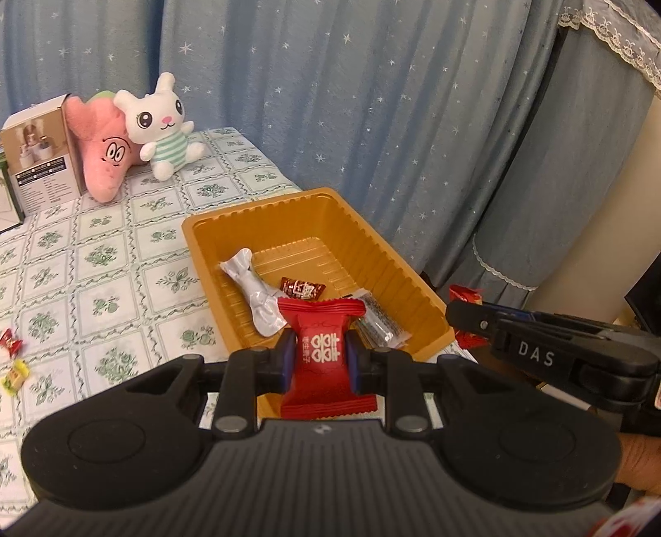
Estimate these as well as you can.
Is the orange tray seen at (330, 215) nearer to the camera than the spot at (458, 98), or the other way round?
(1) the orange tray seen at (330, 215)
(2) the spot at (458, 98)
=> 1
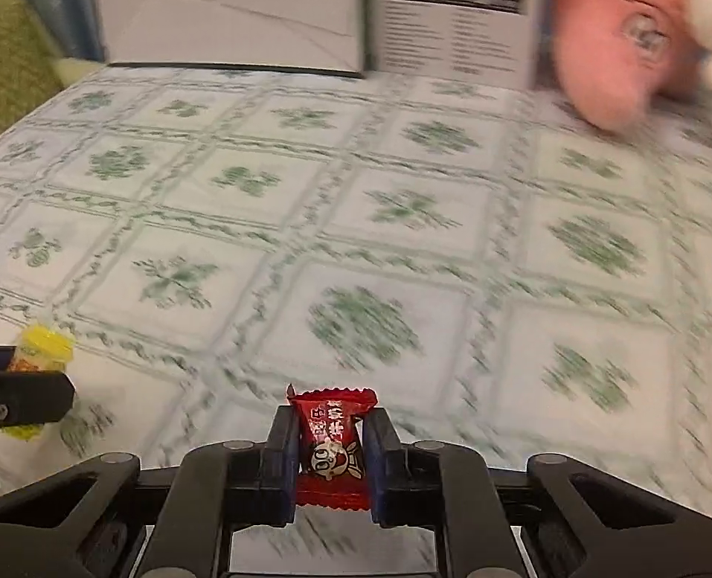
Is the spot at (467, 69) nearer to the camera than the red candy seen at (333, 442), or the other way round?
(1) the red candy seen at (333, 442)
(2) the spot at (467, 69)
=> 1
